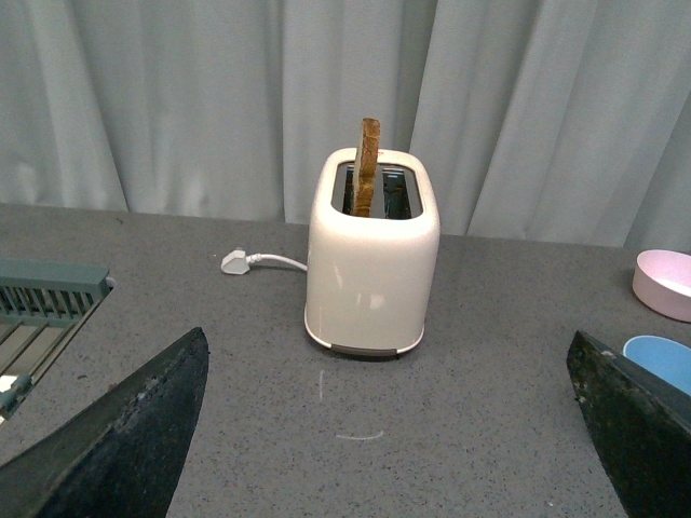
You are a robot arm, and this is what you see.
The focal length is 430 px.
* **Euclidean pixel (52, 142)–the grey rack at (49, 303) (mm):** 281
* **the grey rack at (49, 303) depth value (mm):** 576
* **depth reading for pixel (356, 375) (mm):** 458
